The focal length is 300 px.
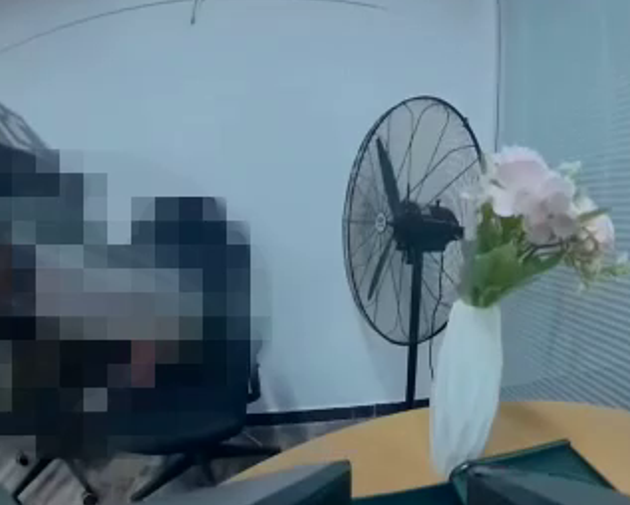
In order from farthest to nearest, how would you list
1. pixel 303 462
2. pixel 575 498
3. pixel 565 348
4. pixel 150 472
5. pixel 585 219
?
pixel 150 472
pixel 565 348
pixel 303 462
pixel 585 219
pixel 575 498

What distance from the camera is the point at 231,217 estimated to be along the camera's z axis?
1.364 metres

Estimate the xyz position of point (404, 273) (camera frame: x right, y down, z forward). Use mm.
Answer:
(300, 66, 989)

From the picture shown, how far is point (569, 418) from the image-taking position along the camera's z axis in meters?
0.306

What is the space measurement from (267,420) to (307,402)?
242mm

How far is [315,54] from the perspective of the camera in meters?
1.302

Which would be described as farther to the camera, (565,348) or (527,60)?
(527,60)

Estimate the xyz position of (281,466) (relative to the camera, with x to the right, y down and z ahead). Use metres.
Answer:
(-0.056, 0.255, 0.317)

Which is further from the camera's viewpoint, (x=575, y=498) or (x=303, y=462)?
(x=303, y=462)

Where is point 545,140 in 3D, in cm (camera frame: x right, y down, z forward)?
(72.2, -41.7, 79.5)

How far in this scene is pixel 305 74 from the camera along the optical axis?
131.0 centimetres

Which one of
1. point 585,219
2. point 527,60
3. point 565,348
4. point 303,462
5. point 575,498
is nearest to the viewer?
point 575,498

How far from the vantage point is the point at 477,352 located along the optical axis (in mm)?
232

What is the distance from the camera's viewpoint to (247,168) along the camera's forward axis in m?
1.344

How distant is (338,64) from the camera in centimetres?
129.9

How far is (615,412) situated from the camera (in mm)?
289

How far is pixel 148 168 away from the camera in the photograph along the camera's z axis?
4.449 feet

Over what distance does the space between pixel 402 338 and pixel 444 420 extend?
2.357 feet

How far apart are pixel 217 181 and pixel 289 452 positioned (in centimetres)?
121.6

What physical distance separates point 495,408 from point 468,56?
5.218 ft

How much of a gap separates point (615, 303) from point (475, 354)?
2.051ft

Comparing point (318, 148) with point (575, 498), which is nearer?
point (575, 498)

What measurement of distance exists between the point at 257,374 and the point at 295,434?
516 mm
